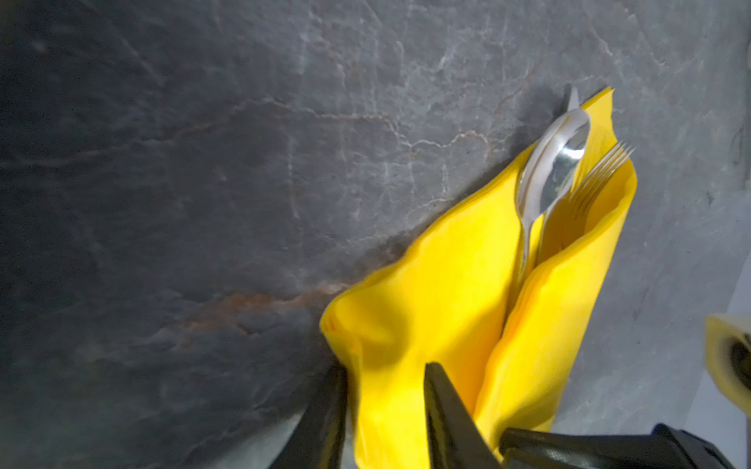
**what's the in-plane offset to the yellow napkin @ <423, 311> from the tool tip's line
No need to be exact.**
Right: 18 mm; up: 16 mm.

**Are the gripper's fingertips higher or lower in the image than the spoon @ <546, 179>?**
Lower.

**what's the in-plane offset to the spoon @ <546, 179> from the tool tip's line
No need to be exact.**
Right: 72 mm; up: 56 mm.

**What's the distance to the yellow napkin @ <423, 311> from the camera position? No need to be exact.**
102 mm.

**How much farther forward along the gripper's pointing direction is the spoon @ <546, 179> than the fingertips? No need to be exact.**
47 mm.

